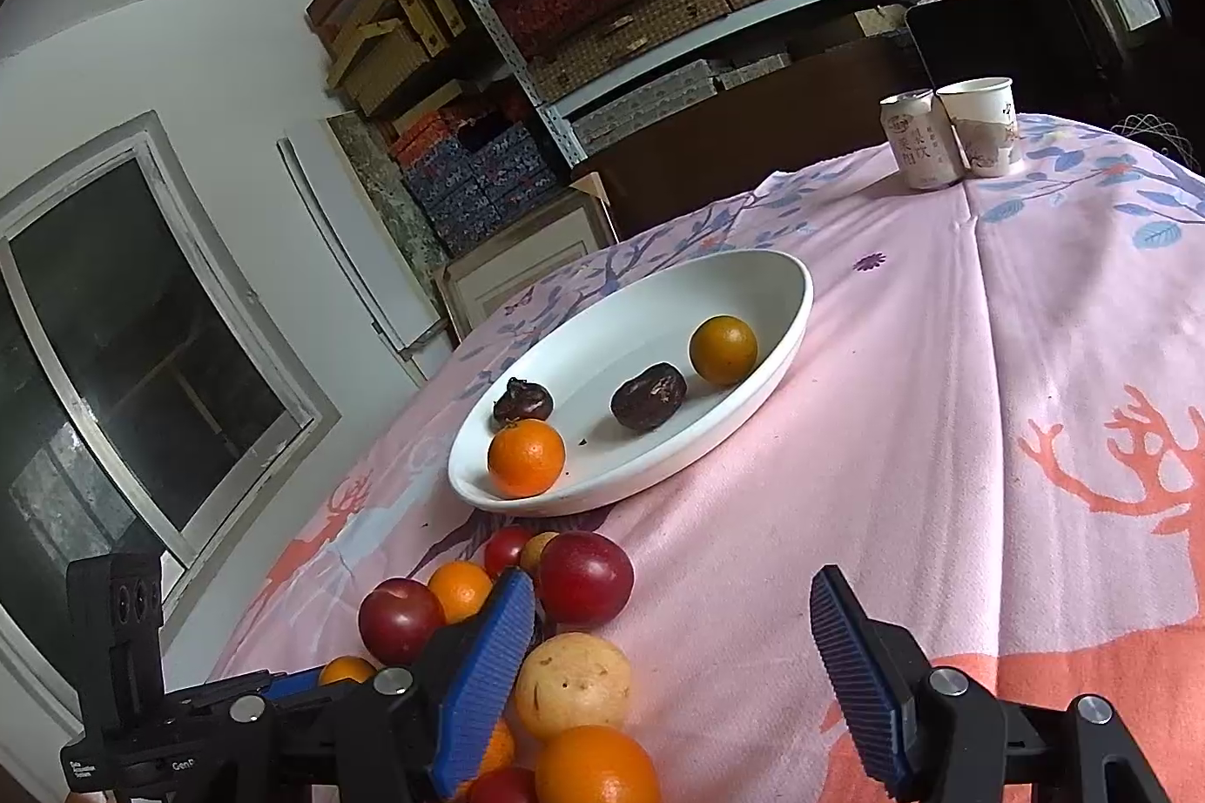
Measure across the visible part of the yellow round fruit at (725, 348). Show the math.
Physical size ≈ 3.7 cm
Opposite edges: (699, 375), (748, 326)
Size in pixels = √((748 − 699)² + (375 − 326)²) = 69 px
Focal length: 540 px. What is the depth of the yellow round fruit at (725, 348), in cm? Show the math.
Depth = focal length × physical size ÷ size in pixels = 540 × 3.7 ÷ 69 = 29.0 cm
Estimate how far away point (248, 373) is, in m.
1.140
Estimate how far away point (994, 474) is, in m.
0.168
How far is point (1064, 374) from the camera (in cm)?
18.0
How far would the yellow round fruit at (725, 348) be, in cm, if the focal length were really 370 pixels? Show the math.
Depth = focal length × physical size ÷ size in pixels = 370 × 3.7 ÷ 69 = 19.8 cm
